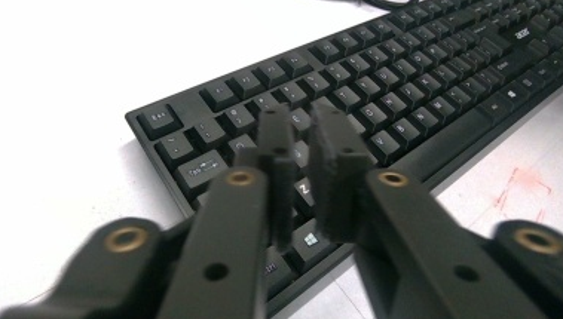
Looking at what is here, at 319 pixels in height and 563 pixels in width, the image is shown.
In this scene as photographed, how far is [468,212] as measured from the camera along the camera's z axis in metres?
0.189

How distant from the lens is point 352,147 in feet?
0.261

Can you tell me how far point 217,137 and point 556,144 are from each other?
0.240m

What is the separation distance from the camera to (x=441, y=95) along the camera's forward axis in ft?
0.710

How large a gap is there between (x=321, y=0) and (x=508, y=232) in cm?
28.9

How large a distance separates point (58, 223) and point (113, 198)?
0.086ft

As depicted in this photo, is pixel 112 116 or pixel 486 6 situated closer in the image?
pixel 112 116

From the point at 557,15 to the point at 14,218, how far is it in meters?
0.448

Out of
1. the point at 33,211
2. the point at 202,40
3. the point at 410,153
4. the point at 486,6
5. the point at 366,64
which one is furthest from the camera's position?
the point at 486,6

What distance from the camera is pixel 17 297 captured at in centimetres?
13.2

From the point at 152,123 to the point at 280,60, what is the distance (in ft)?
0.303

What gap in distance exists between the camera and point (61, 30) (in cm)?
22.7

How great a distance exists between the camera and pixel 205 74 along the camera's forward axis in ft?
0.728

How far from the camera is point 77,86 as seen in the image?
0.655 ft

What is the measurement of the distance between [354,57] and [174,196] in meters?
0.150

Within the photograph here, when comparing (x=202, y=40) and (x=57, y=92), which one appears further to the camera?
(x=202, y=40)

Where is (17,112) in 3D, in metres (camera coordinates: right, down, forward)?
(-0.153, -0.028, 0.183)

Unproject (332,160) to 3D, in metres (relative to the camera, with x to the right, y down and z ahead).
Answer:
(0.012, 0.000, 0.077)

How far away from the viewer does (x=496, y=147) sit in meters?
0.223

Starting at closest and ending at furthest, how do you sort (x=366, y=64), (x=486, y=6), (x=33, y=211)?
1. (x=33, y=211)
2. (x=366, y=64)
3. (x=486, y=6)

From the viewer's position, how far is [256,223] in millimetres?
63

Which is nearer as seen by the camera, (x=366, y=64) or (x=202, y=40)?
(x=366, y=64)

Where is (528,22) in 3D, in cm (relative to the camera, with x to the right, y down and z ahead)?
(22.5, -12.5, 29.6)
